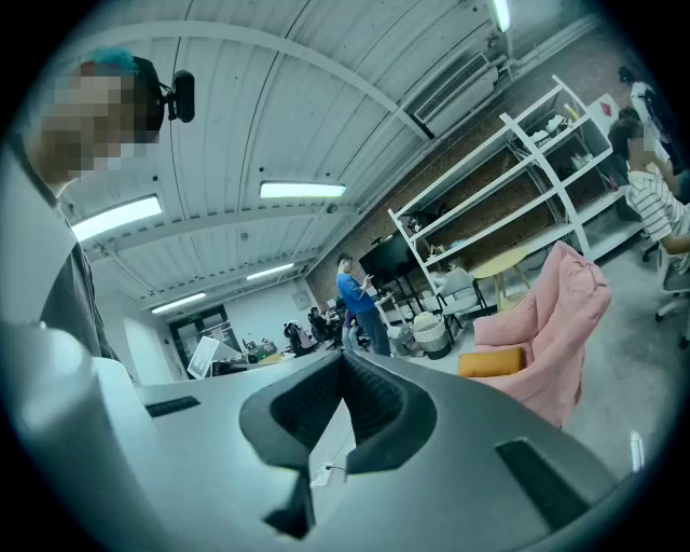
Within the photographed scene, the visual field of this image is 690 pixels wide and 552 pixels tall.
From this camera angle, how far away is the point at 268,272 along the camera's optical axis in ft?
12.825

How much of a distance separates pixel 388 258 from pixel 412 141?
2195mm

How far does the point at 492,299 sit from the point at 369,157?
286.4 cm

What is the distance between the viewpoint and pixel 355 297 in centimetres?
180.5

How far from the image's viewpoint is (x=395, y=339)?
2.218m

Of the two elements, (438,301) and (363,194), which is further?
(363,194)

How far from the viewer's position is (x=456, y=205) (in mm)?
2220

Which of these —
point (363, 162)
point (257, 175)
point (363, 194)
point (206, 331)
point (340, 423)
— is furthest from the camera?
point (206, 331)

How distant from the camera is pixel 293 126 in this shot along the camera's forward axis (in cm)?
137.7

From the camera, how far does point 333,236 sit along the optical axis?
4668 mm

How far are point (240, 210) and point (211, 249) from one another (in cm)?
109.9

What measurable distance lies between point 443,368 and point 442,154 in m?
3.109

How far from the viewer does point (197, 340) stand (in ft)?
12.650

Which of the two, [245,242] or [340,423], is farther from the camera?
[245,242]

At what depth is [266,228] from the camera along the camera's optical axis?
2881 mm

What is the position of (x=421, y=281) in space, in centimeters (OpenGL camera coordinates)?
(153.5, -20.9, -306.8)

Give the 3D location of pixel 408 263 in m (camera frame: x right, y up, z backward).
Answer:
(1.124, 0.138, -2.747)

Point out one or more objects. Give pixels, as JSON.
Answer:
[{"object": "pillow", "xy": [491, 362]}]
